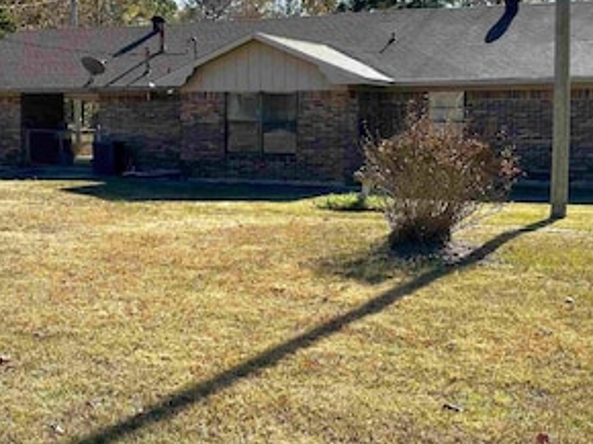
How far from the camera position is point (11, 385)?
15.7ft

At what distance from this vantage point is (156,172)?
784 inches

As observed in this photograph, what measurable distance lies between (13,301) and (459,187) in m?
4.52

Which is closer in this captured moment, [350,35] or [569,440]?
[569,440]

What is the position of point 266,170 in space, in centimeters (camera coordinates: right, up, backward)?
(-63, 108, -1820)

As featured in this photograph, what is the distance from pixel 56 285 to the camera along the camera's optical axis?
24.4 feet

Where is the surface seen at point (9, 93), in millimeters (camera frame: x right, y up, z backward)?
(-7417, 3321, -21829)

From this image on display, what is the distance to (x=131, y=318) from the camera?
20.8ft

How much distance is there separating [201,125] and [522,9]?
27.4 ft

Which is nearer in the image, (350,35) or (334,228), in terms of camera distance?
(334,228)

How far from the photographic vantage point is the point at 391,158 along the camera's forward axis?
8.98 m

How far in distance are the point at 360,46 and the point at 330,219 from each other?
9.44 metres

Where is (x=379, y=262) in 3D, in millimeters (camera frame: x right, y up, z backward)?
(797, -390, -8678)

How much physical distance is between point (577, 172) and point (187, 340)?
1357 centimetres

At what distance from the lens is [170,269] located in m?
8.33

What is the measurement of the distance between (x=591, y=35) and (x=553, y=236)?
969 centimetres

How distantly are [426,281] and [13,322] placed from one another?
3617 mm

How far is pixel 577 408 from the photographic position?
4703mm

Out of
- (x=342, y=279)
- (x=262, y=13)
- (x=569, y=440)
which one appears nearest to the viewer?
(x=569, y=440)

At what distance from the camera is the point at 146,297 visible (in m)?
7.04

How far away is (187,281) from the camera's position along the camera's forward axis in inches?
305

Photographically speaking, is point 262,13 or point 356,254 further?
point 262,13

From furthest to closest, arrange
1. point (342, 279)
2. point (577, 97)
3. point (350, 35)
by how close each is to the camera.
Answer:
point (350, 35)
point (577, 97)
point (342, 279)
